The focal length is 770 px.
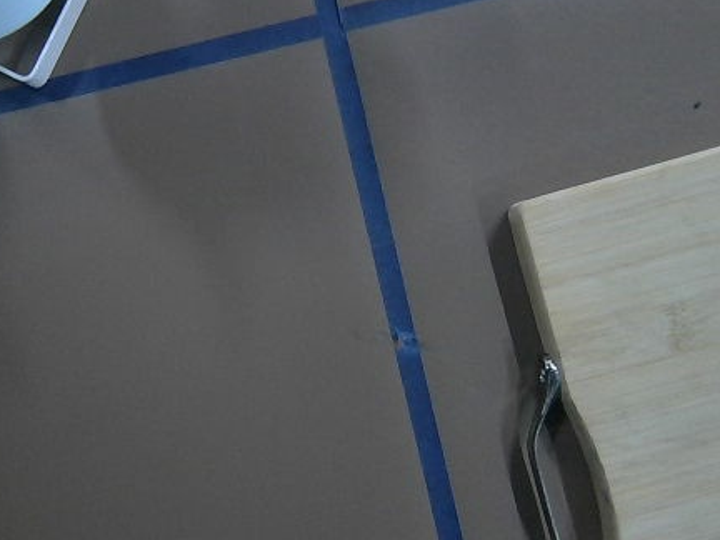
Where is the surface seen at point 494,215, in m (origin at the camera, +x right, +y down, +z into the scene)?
(0.055, -0.022, 0.323)

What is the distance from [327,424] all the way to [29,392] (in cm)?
12.4

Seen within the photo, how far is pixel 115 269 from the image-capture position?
1.026 ft

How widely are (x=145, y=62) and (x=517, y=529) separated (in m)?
0.246

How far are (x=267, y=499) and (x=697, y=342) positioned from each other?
181mm

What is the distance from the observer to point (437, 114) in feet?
1.053

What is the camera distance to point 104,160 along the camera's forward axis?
0.313 meters

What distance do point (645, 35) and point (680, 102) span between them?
0.031 meters

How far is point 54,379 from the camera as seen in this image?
0.310 meters

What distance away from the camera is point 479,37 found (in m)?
0.322

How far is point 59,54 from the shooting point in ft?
1.021

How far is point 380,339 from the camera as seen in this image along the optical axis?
32.0 centimetres

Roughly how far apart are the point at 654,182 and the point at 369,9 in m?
0.132

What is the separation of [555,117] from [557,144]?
0.011 m

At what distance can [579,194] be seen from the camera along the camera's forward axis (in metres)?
0.310

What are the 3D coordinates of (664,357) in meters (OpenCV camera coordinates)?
(0.118, 0.034, 0.311)

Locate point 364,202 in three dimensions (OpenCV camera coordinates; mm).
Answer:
(2, -28, 320)

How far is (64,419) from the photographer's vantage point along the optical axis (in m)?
0.311
